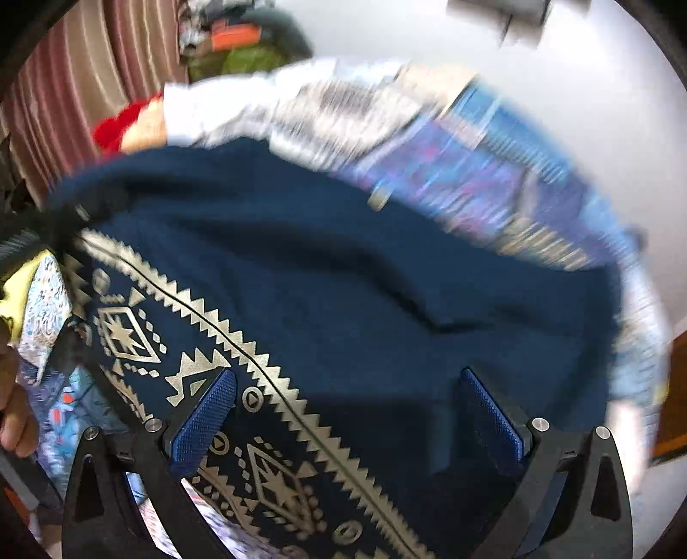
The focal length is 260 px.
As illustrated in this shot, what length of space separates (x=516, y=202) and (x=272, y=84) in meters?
0.519

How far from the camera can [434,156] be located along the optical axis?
33.7 cm

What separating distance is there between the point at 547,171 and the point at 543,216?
8.45 inches

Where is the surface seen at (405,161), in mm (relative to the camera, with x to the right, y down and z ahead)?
(80, -173, 318)

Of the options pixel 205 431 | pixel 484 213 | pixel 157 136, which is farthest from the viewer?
pixel 157 136

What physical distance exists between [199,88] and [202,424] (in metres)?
0.584

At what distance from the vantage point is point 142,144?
29.8 centimetres

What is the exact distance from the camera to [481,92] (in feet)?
1.194

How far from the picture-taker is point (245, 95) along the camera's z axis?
0.382 meters

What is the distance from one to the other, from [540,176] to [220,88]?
2.032 ft

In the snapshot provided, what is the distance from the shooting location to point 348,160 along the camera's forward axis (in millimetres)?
297

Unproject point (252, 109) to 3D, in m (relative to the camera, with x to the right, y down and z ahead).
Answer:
(-0.171, -0.332, 0.379)

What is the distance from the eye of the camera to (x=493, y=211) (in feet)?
0.699

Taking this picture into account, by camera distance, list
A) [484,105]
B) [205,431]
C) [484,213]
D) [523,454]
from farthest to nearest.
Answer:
[484,105]
[484,213]
[205,431]
[523,454]

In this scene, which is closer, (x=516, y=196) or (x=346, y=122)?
(x=516, y=196)

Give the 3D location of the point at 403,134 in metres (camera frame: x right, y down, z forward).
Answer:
(0.086, -0.235, 0.342)

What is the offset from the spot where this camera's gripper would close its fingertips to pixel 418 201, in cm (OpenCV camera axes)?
(6.6, -11.9, 10.0)

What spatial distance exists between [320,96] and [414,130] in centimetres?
17.2

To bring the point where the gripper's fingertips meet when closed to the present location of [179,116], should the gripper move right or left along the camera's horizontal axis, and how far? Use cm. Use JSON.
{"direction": "left", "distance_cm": 30.2}

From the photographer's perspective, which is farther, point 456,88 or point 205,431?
point 456,88

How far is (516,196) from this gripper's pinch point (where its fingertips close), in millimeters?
260

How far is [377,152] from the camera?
31.2 centimetres

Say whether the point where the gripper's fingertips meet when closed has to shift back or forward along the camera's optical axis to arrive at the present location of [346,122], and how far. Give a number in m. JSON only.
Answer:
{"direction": "forward", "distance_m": 0.207}

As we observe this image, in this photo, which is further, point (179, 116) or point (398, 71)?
point (398, 71)

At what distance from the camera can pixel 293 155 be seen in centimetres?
29.2

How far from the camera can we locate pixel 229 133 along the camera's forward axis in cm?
31.6

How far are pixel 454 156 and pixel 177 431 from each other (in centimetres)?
43.4
